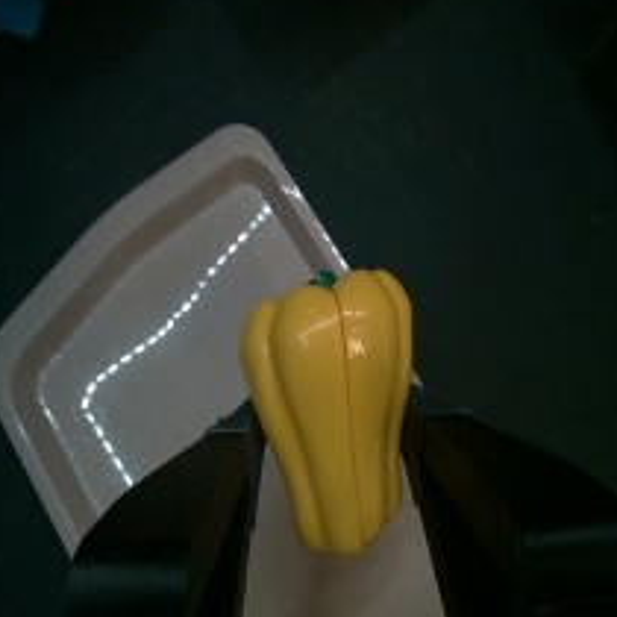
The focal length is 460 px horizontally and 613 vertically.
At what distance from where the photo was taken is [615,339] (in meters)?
0.224

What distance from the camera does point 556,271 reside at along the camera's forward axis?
0.229 metres

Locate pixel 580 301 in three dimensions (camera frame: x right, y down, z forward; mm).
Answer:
(135, -3, 227)

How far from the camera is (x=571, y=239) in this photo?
23.3 cm

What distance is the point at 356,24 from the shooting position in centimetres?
24.9

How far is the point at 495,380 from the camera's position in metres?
0.217

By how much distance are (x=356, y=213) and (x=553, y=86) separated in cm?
12.1

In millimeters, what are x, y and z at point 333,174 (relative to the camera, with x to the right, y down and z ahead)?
(12, -50, 232)

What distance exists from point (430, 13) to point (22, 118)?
0.214 m

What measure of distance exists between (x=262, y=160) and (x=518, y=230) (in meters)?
0.130

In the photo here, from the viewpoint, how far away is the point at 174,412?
20.5cm

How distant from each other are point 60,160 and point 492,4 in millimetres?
234

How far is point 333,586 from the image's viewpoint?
19.6cm

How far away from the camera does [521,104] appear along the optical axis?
24.5 cm

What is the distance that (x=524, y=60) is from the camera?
9.83 inches

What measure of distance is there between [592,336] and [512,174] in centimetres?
7.2

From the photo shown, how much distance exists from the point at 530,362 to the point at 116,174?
0.212m

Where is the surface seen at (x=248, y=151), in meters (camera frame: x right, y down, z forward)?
(-0.028, -0.055, 0.218)
